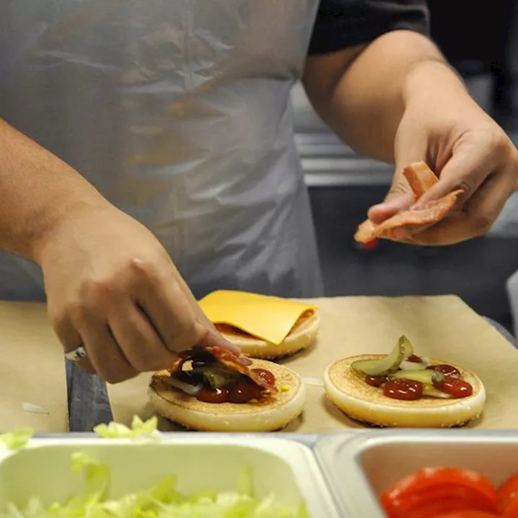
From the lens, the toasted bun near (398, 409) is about 84.8cm away.
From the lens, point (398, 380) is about 87.5cm away.
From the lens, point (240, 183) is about 103.6cm away.
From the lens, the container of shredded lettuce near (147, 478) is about 69.2cm away.
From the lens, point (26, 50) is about 96.5cm away.
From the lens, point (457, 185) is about 89.3cm away.
